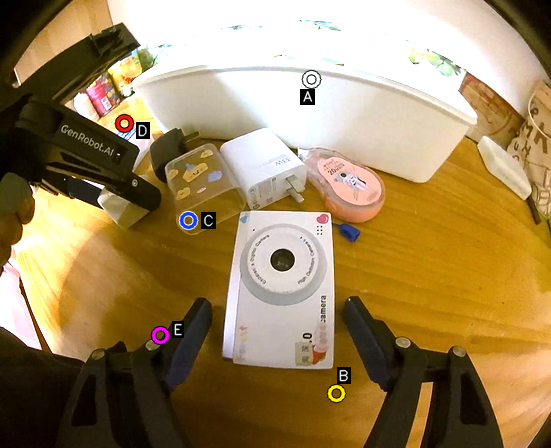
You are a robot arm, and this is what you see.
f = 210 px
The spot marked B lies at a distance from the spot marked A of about 0.19 metres.
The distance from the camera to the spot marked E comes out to 0.12 metres.
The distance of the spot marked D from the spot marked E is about 0.37 metres.
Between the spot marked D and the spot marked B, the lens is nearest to the spot marked B.
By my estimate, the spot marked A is 0.11 metres from the camera.
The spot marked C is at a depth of 0.13 metres.
